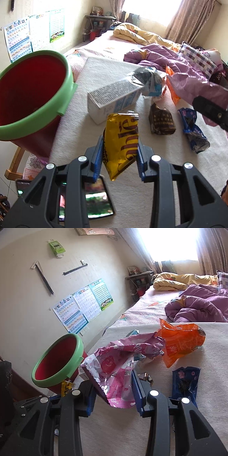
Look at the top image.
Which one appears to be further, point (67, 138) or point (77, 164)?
point (67, 138)

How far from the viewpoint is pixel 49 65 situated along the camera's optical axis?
9.28 inches

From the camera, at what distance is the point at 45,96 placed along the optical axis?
0.316 m

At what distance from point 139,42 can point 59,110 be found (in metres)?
1.717

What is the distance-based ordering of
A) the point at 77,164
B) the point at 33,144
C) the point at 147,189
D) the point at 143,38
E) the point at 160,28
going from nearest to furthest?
1. the point at 77,164
2. the point at 147,189
3. the point at 33,144
4. the point at 143,38
5. the point at 160,28

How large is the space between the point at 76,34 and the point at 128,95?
8.268 ft

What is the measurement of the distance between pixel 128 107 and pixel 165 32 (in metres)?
2.765

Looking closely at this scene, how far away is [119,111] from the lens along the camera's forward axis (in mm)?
213

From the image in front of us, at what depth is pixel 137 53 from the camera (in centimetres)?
87.3

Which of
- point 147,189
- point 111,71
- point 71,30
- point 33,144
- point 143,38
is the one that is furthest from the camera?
point 71,30

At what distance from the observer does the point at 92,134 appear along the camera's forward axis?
0.612 ft

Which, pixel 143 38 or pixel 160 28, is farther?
pixel 160 28

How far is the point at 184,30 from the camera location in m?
1.630

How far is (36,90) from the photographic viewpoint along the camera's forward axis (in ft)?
0.945

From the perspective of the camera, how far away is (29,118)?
0.391ft

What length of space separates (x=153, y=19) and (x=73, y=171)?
296.4 cm

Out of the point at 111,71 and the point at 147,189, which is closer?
the point at 147,189

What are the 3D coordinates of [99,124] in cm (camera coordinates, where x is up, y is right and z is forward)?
(-1.9, -2.6, 20.0)

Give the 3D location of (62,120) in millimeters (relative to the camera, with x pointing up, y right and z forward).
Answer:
(-13, -95, 189)

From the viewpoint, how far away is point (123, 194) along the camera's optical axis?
0.137 metres

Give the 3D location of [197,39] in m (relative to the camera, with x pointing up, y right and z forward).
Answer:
(1.812, 2.002, 1.622)

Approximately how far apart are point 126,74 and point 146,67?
0.252 ft

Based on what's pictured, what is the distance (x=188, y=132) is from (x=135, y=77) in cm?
16.9
